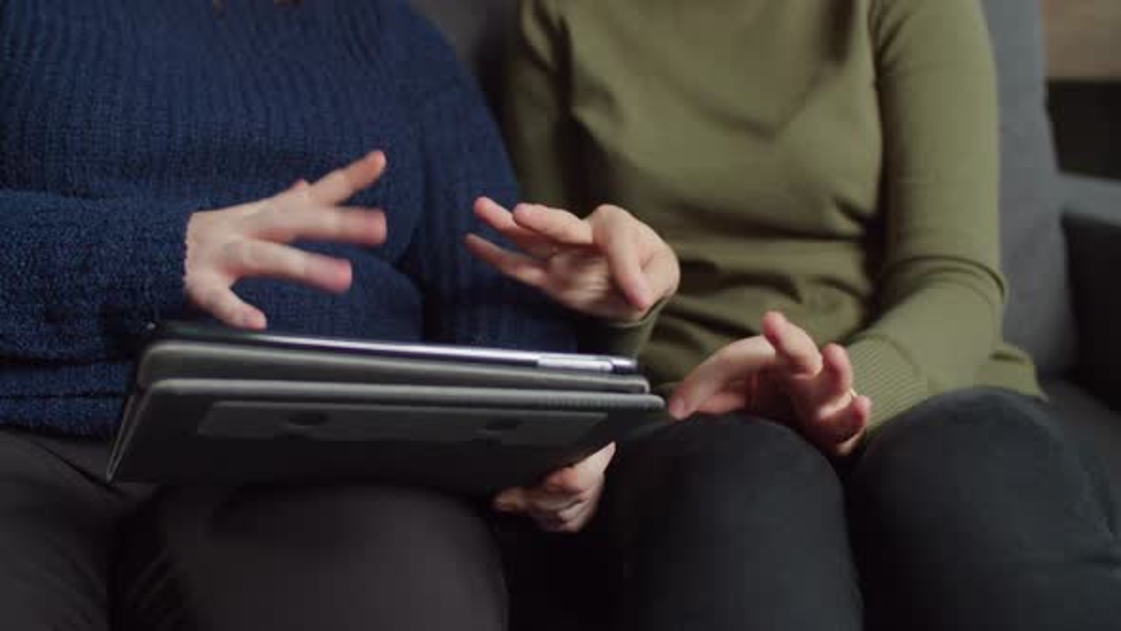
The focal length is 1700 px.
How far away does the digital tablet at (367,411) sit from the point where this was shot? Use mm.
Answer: 803
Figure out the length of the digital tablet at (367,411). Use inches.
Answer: 10.2
